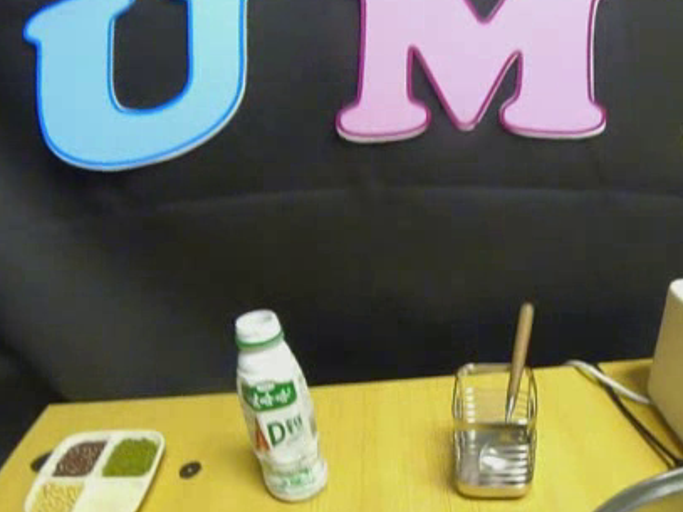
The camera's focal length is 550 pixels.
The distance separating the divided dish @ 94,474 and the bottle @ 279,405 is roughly 28 cm.
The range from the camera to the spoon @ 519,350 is 49 cm.
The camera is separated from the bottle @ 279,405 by 45 cm.
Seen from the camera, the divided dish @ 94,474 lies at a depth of 53 cm.
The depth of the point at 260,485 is 51 cm.
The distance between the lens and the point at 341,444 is 57 cm.
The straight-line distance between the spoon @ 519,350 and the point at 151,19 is 64 cm.
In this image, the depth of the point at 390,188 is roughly 69 cm.
